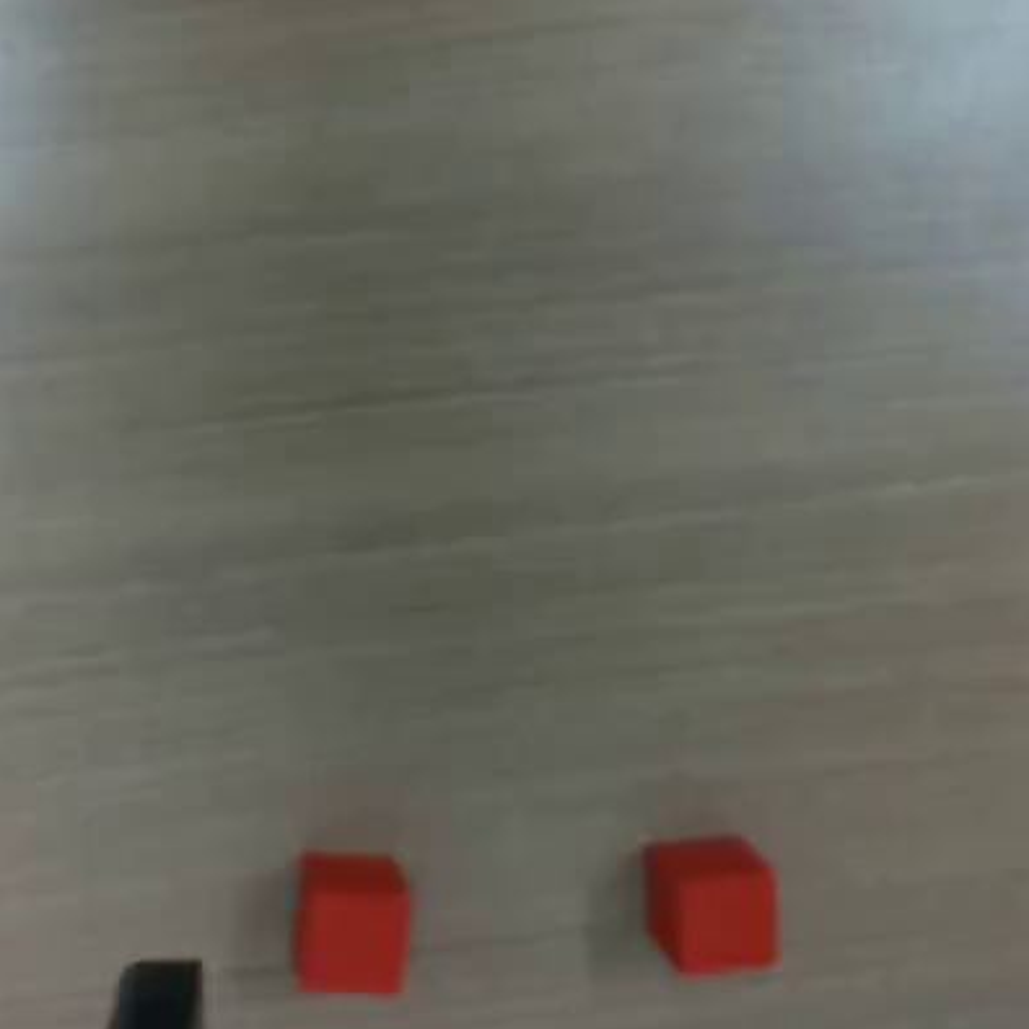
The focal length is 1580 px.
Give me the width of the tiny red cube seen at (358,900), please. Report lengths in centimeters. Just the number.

2.7

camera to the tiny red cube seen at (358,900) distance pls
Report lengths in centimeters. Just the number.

38.6

